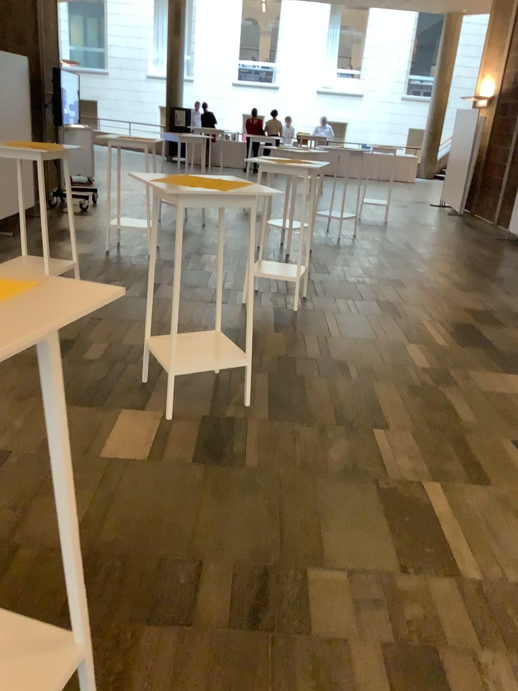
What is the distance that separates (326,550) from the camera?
2207mm

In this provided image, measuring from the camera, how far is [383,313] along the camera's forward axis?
495cm

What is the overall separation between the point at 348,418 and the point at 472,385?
1.05m

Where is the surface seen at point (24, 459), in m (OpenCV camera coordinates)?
(-1.07, 0.52, 2.61)

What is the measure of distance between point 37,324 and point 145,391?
94.9 inches

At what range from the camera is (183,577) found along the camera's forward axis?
79.4 inches

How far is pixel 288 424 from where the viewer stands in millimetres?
3082

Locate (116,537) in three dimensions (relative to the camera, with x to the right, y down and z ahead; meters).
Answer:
(-0.55, 0.73, 2.18)

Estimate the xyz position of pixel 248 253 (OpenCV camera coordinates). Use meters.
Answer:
(-0.06, -0.47, 3.04)

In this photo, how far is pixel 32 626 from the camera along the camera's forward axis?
1444 millimetres

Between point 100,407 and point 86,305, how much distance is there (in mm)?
2181

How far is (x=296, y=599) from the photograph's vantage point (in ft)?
6.46

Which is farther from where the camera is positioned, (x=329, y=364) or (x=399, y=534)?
(x=329, y=364)

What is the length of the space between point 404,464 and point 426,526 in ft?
1.50

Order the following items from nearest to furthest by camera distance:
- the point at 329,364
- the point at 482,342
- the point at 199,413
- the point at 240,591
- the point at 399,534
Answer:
the point at 240,591, the point at 399,534, the point at 199,413, the point at 329,364, the point at 482,342

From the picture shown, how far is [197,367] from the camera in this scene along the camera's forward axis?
9.58 ft

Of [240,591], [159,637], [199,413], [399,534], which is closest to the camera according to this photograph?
[159,637]

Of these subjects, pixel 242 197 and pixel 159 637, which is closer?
pixel 159 637

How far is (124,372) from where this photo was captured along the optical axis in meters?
3.54

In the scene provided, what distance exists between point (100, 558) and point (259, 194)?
5.54 feet

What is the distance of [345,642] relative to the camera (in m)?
1.81

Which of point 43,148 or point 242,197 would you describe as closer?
point 242,197

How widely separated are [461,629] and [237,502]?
970 mm
